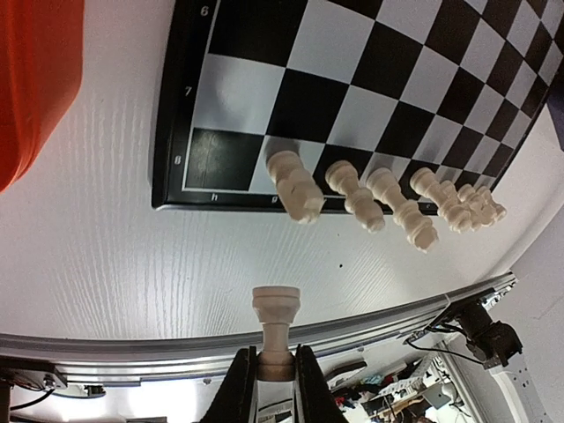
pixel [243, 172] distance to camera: 6 inches
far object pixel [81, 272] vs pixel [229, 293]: pixel [229, 293]
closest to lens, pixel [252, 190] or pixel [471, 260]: pixel [252, 190]
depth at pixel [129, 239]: 7 inches
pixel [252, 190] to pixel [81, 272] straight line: 5 inches
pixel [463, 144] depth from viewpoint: 7 inches
